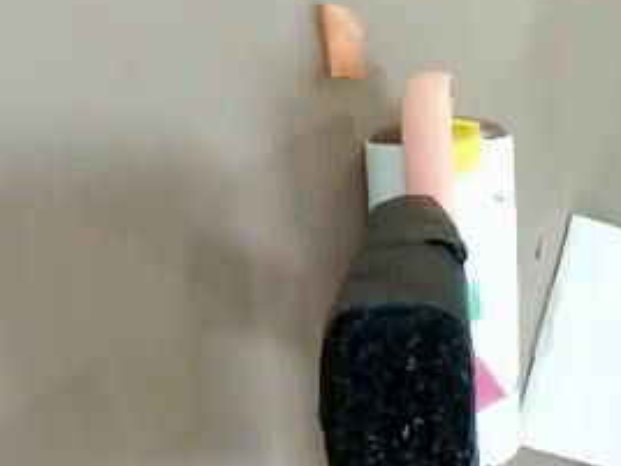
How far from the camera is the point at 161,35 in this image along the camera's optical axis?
0.20 meters

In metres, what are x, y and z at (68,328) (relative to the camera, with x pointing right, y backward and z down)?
(-0.057, -0.189, 0.021)

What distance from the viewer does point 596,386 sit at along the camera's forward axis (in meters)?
0.32

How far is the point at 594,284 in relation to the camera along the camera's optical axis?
0.33 metres

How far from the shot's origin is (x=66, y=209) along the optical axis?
187 mm

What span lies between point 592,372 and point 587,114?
4.33 inches

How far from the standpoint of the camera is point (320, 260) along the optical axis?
24.3cm

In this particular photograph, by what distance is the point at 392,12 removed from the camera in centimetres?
25.6

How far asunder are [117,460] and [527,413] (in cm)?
18.5

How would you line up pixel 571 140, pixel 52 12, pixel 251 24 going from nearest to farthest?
pixel 52 12
pixel 251 24
pixel 571 140

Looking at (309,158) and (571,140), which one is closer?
(309,158)

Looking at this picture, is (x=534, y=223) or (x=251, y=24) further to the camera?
(x=534, y=223)

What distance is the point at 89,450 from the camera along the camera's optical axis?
19.3 cm

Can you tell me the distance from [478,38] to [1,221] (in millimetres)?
180

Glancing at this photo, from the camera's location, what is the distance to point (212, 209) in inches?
8.47

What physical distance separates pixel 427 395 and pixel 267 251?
0.444 ft

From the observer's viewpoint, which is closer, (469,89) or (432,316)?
(432,316)

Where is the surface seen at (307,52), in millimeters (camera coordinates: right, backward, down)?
(-2, -234, -51)

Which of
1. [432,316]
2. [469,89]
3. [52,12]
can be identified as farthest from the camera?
[469,89]

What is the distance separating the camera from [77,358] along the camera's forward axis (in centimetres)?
19.0

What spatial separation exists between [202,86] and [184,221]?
1.35 inches

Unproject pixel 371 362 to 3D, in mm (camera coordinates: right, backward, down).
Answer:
(7, -96, 15)

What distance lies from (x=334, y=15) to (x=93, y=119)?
0.272ft
